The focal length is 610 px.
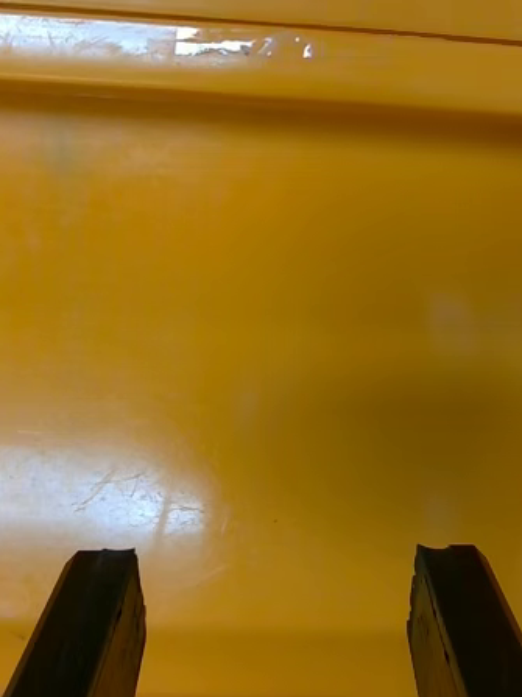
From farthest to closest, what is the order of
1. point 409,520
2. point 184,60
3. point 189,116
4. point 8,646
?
point 8,646 → point 409,520 → point 189,116 → point 184,60

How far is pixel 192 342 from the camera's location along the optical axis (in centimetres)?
23.1

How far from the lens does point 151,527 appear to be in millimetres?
266

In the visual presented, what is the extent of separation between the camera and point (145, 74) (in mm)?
135

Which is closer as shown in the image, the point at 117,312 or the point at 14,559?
the point at 117,312

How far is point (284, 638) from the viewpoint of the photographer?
290 millimetres

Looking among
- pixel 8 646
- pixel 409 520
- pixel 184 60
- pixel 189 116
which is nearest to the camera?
pixel 184 60

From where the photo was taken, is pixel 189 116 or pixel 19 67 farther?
pixel 189 116

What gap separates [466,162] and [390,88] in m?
0.080

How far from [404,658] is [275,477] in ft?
0.377

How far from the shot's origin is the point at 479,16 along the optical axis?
0.129 meters

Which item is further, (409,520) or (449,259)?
(409,520)

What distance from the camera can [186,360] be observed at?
0.234 metres

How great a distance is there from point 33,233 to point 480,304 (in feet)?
0.539

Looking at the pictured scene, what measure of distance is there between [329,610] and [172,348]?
0.142 meters

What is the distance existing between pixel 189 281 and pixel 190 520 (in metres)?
0.104

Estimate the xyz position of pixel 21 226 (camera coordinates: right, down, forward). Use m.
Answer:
(-0.084, -0.043, 0.213)

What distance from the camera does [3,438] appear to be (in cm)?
24.8

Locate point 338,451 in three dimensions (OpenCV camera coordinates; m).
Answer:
(0.031, 0.041, 0.251)

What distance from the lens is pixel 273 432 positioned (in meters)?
0.247

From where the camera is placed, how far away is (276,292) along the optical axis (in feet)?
0.733

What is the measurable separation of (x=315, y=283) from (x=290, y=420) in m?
0.057

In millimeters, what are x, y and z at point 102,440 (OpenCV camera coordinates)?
(-62, 36, 248)
